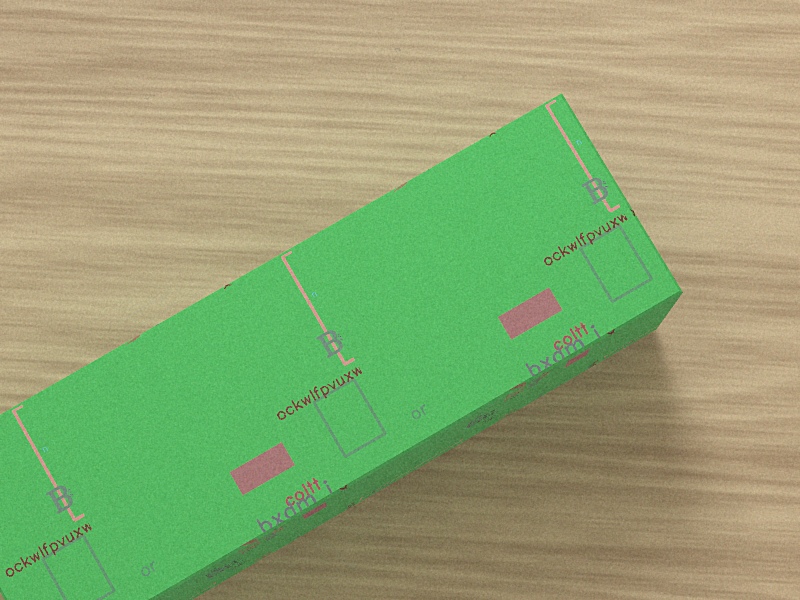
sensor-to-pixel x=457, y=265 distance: 64.1 cm
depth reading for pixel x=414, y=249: 64.2 cm
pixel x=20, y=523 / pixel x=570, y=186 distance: 17.2 cm
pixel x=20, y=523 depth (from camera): 63.2 cm
